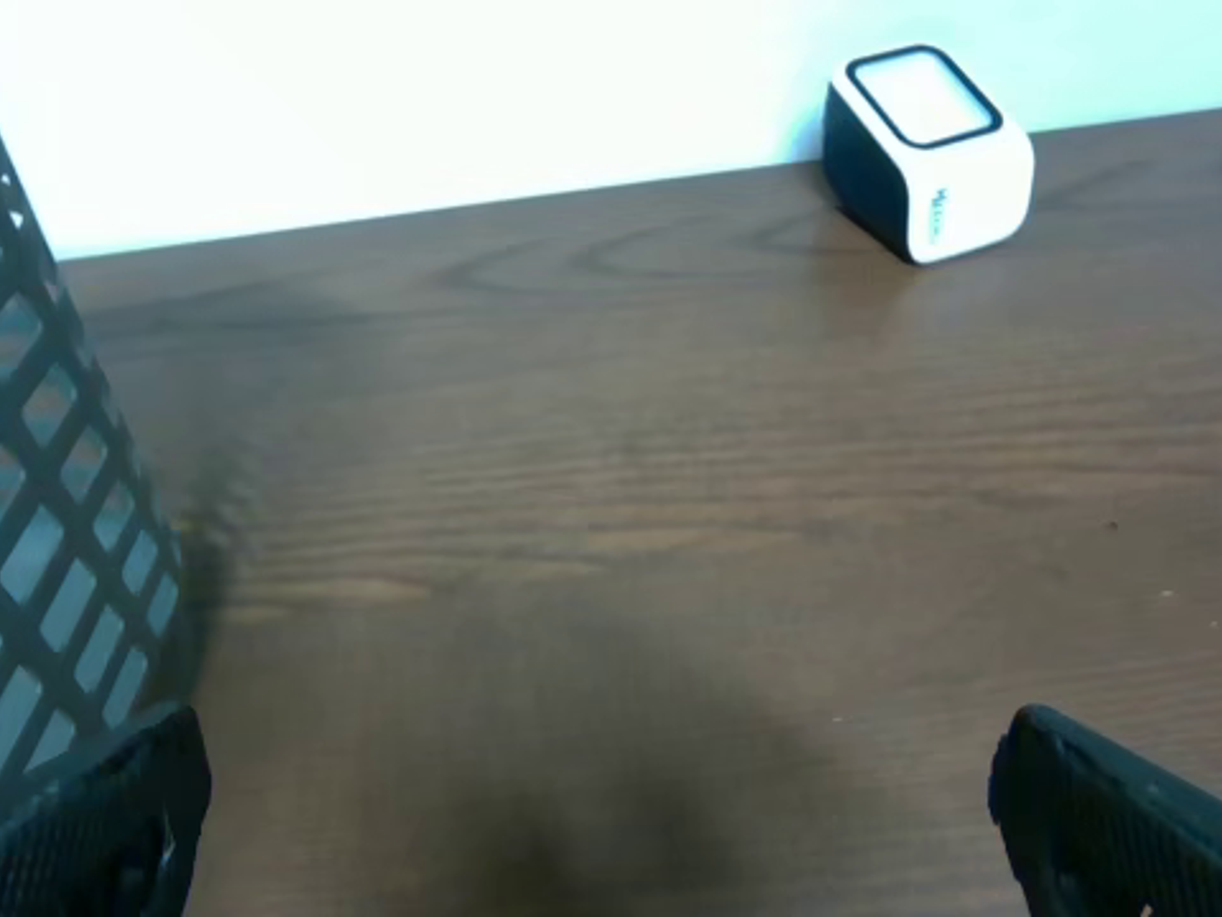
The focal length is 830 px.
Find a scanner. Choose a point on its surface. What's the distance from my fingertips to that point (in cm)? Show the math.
Where the fingertips would meet: pixel (589, 752), depth ≈ 9.5 cm
Scanner: pixel (933, 154), depth ≈ 45.0 cm
Ahead = object depth - fingertip depth = 45.0 - 9.5 = 35.5 cm
Right of the fingertips ≈ 18.4 cm
Down from the fingertips ≈ -20.1 cm
Straight-line distance = √(ahead² + right² + down²) = √(35.5² + 18.4² + (-20.1)²) = 44.8 cm
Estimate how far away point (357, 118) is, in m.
0.541
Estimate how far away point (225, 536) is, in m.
0.380
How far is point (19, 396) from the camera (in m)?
0.213
